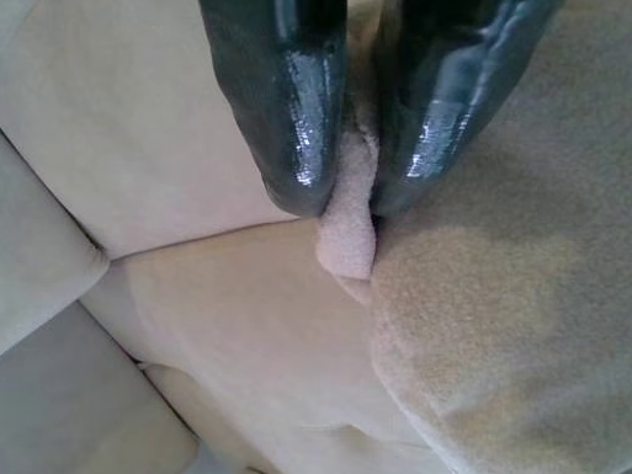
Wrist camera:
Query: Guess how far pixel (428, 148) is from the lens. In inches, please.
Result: I'd say 2.7 inches.
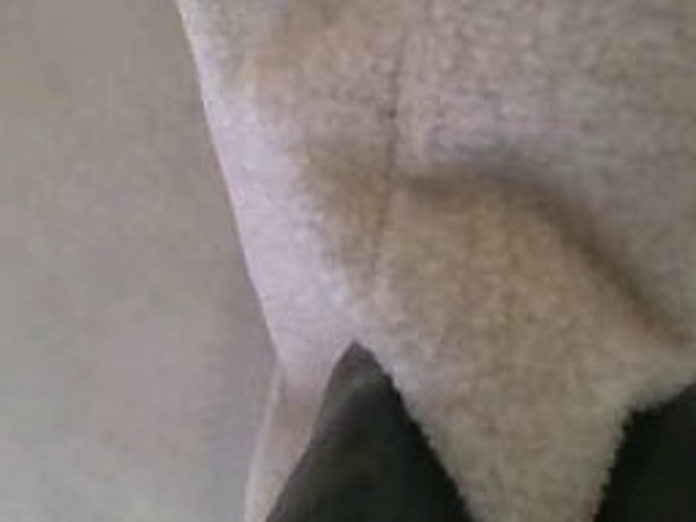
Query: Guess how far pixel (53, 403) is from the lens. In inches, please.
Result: I'd say 11.6 inches.
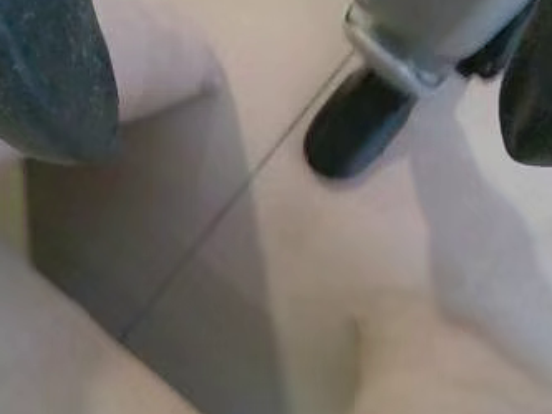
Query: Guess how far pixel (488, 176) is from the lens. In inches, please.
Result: I'd say 25.0 inches.
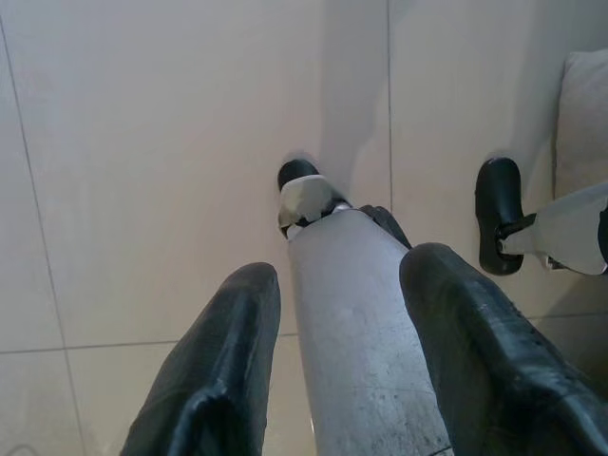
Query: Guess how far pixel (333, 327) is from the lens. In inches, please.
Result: I'd say 5.7 inches.
